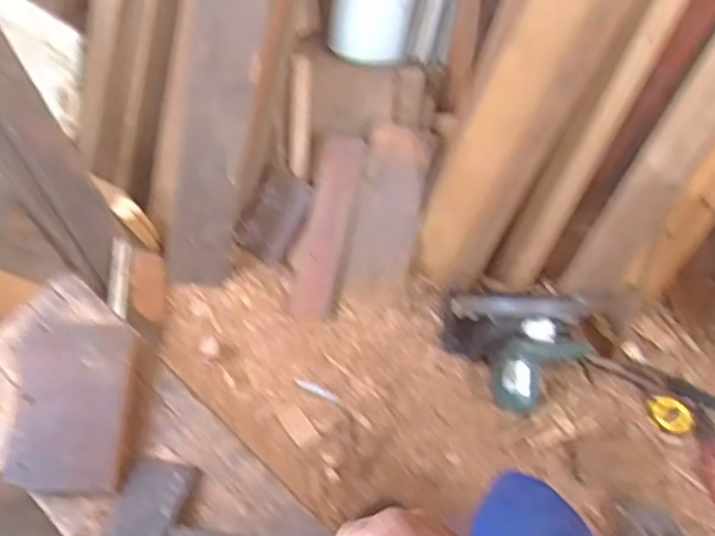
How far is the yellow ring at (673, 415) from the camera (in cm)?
133.4
